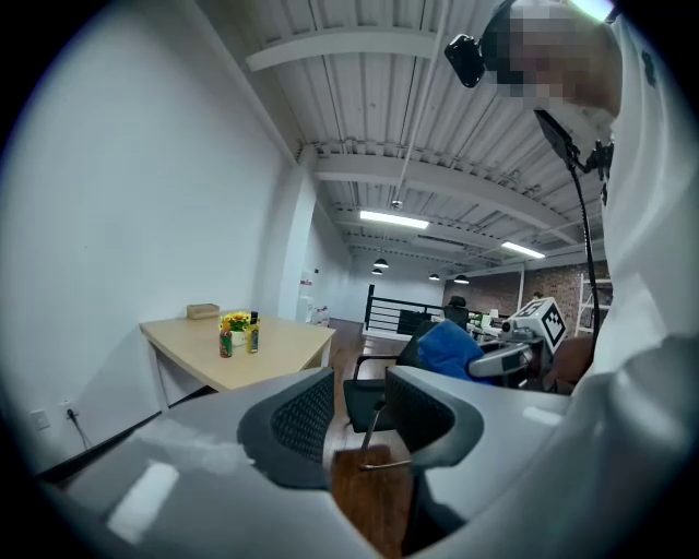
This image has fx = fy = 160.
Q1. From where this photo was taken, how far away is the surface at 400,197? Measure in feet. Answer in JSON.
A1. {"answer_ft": 9.1}

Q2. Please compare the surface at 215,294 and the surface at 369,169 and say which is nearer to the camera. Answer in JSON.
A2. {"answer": "surface at 215,294"}

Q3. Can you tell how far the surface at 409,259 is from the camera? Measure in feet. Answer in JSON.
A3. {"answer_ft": 15.5}

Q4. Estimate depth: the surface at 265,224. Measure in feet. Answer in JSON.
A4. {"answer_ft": 5.4}

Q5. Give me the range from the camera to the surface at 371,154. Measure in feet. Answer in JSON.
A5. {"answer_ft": 6.3}

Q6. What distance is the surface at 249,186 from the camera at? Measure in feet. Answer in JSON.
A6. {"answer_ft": 4.2}

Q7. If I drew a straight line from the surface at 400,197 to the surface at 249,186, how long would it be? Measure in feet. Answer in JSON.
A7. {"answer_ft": 8.1}

